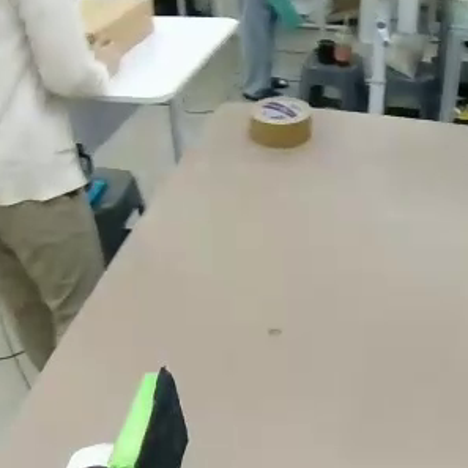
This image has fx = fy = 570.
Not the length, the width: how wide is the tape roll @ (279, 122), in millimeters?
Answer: 107 millimeters.
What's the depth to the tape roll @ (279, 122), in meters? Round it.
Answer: 0.97 meters.
